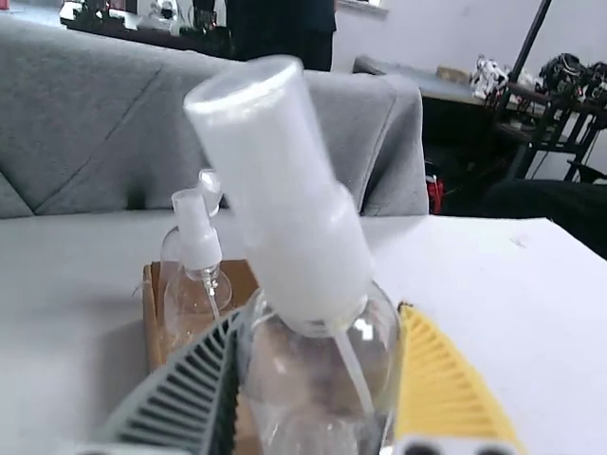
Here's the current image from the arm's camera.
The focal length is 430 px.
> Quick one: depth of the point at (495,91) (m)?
Approximately 1.811 meters.
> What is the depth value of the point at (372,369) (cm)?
Its depth is about 9.6 centimeters.
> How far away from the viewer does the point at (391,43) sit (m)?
Estimated at 2.460 meters.
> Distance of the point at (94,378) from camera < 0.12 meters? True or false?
false
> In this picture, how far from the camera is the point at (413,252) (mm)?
I'd estimate 526 millimeters.
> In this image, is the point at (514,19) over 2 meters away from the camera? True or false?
true
